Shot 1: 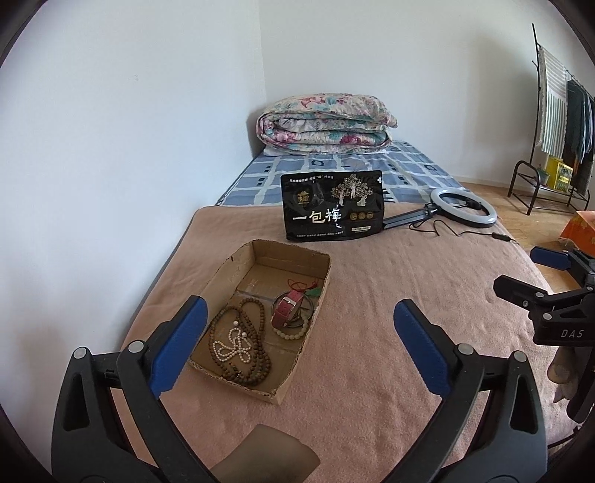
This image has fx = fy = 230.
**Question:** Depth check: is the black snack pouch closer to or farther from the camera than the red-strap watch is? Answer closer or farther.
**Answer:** farther

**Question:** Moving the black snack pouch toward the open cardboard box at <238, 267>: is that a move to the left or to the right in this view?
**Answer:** left

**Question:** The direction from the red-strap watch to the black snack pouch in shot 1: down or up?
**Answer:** up

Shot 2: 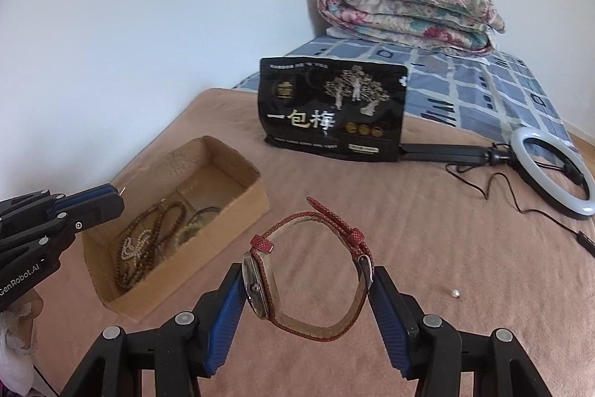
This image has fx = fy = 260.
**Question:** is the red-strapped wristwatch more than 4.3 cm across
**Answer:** yep

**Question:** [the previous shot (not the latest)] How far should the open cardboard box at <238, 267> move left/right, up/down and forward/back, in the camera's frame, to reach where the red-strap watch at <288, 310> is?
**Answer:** right: 10.0 cm, then down: 4.3 cm, then back: 11.2 cm

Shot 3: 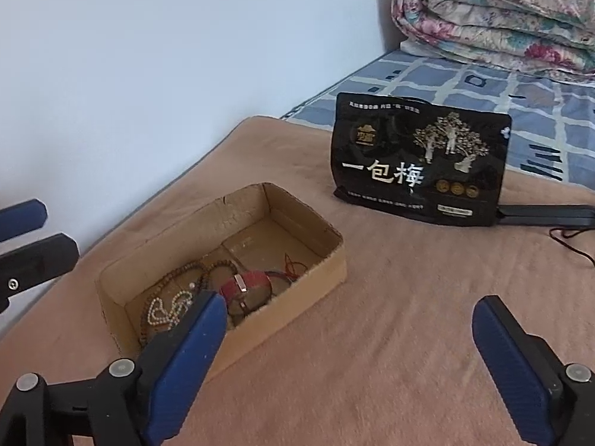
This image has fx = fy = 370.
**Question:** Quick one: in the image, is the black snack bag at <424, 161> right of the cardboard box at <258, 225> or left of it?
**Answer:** right

